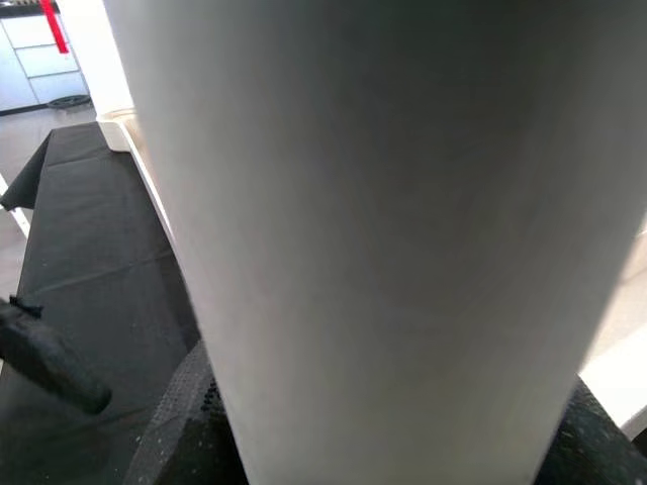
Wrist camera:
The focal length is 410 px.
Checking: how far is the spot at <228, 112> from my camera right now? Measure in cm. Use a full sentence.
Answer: Relative to the camera, the spot at <228, 112> sits at a depth of 4.0 centimetres.
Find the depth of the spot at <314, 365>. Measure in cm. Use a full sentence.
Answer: Along the camera's viewing axis, the spot at <314, 365> is 5.2 centimetres out.
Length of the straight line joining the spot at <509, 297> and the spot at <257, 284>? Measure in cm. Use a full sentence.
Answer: The straight-line distance between the spot at <509, 297> and the spot at <257, 284> is 2.8 centimetres.
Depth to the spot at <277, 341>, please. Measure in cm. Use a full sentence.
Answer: Seen from the camera, the spot at <277, 341> lies at a depth of 5.1 centimetres.
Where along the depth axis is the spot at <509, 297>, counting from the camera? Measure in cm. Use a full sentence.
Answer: The spot at <509, 297> has a depth from the camera of 4.6 centimetres.
